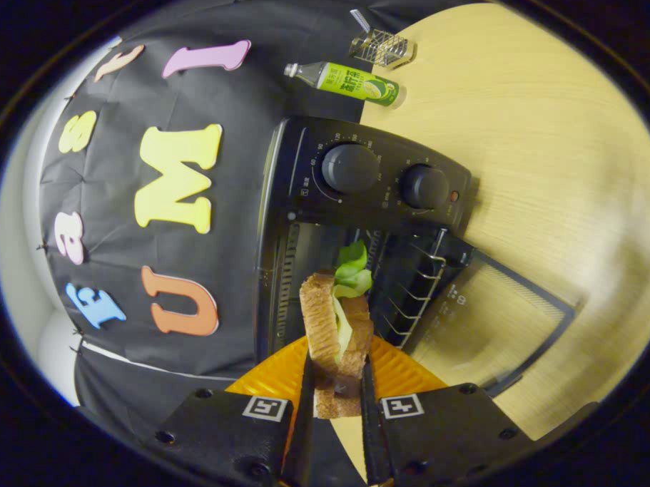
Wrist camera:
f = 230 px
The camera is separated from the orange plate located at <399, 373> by 82 mm.
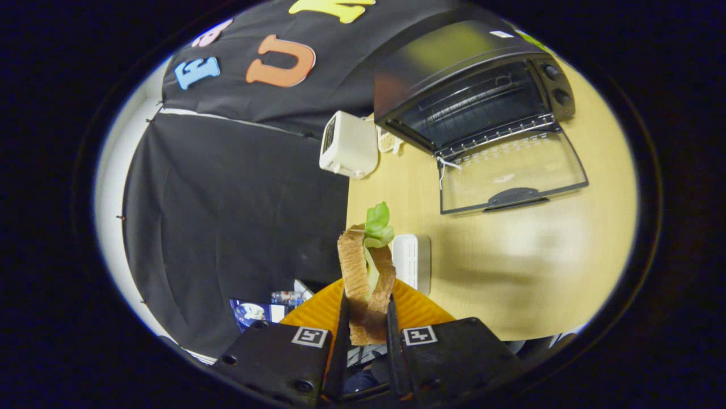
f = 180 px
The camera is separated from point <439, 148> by 332 mm.
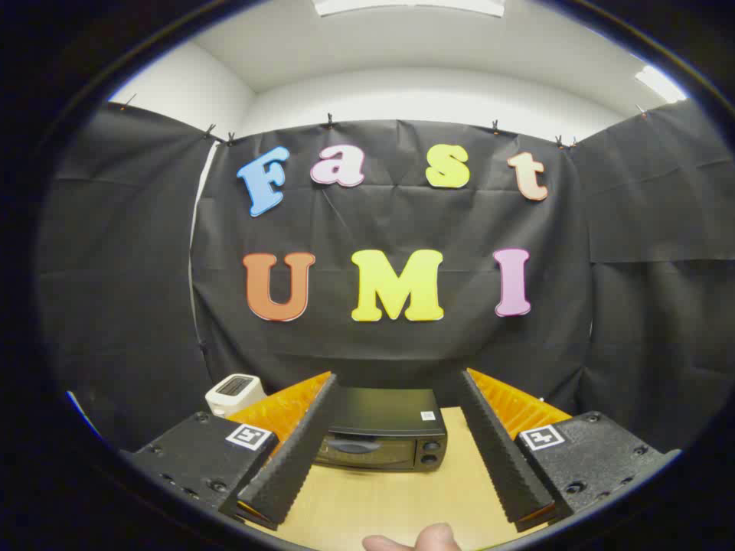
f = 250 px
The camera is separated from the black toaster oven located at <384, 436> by 395 mm.
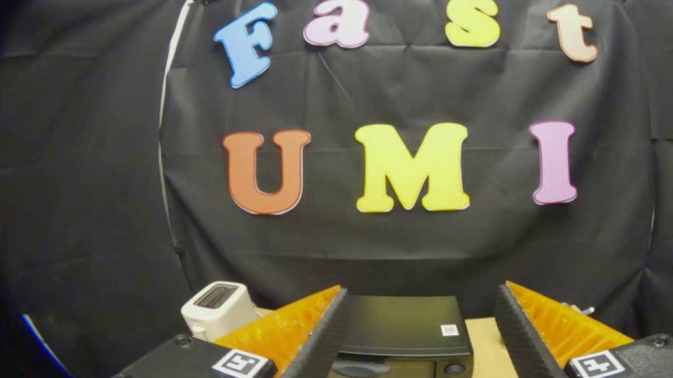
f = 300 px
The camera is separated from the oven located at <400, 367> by 412 mm.
